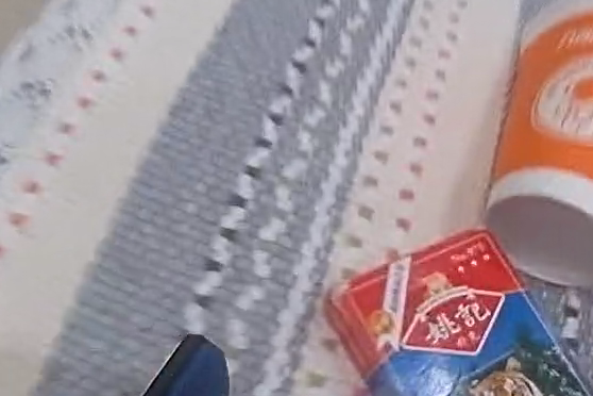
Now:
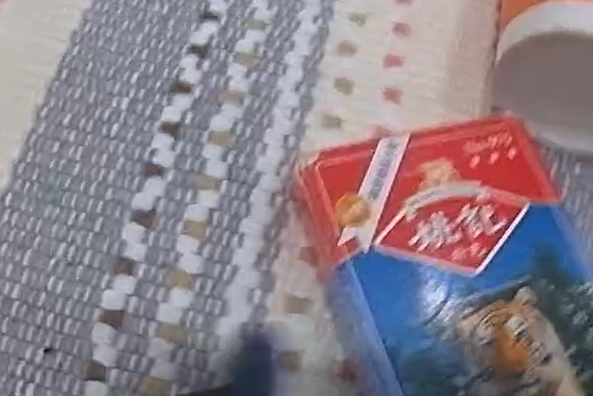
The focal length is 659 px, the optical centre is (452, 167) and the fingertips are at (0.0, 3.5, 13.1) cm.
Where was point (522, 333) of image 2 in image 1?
[515, 391]
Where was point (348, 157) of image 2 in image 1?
[370, 280]
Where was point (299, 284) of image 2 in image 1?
[320, 365]
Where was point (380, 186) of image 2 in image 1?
[397, 301]
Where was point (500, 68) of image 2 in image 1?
[490, 212]
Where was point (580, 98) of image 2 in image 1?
[550, 244]
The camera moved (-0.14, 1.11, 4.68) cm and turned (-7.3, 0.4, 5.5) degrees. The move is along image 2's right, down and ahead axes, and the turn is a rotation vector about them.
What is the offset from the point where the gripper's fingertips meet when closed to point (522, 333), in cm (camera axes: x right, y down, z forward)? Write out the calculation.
Match in image 1: (515, 391)
Lens distortion: too large to triangulate
Depth ≈ 13.0 cm
Right of the camera = (x - centre x) × depth / focal length = (522 - 452) × 13.0 / 659 = 1.4 cm
Down from the camera = (y - centre y) × depth / focal length = (333 - 167) × 13.0 / 659 = 3.3 cm
From the fingertips = (right, down, depth) - fingertips = (1.4, 3.3, 13.0) - (0.0, 3.5, 13.1) = (1.4, -0.2, -0.1) cm
Between the fingers? yes
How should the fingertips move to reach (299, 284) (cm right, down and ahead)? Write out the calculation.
Match in image 1: (320, 365)
Lens distortion: small
With the camera's turn undone = (320, 365) rotated by (7.3, -0.4, -5.5) degrees = (334, 288)
Shift in x = 334 - 299 = 35 px
Pixels from centre = 334 - 452 = -118 px
Depth = (focal length × move right - pixels from centre × move ahead) / shift = (659 × (-0.14) - (-118) × 4.68) / 35 = (-92.26 - (-552.24)) / 35 = 459.98 / 35 = 13.1 cm
Right of the camera = (x - centre x) × depth / focal length = (299 - 452) × 13.1 / 659 = -3.0 cm
Down from the camera = (y - centre y) × depth / focal length = (284 - 167) × 13.1 / 659 = 2.3 cm
From the fingertips = (right, down, depth) - fingertips = (-3.0, 2.3, 13.1) - (0.0, 3.5, 13.1) = (-3.0, -1.2, 0.0) cm
Between the fingers? maybe
